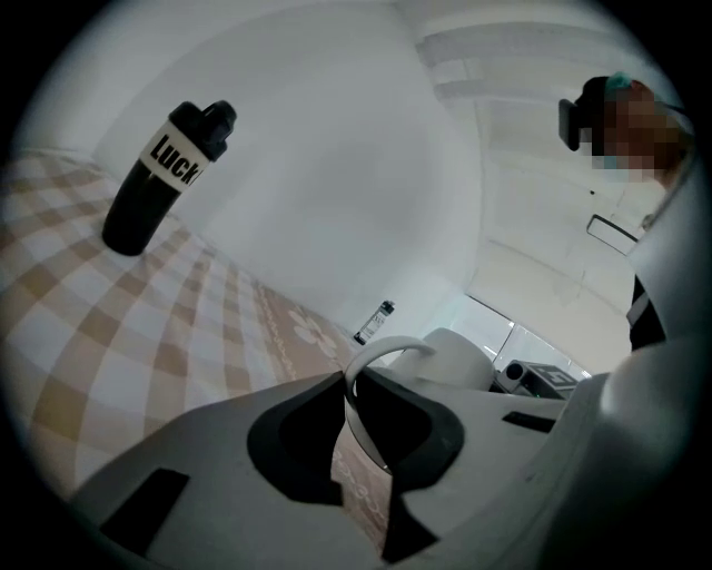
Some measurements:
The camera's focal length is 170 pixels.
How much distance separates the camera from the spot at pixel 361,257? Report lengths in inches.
27

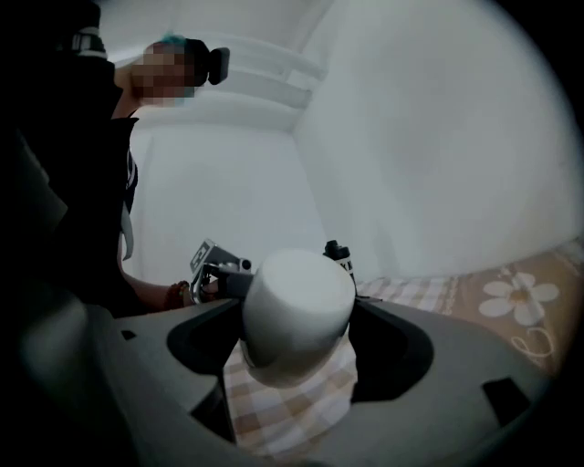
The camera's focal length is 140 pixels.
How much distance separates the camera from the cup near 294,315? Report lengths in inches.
2

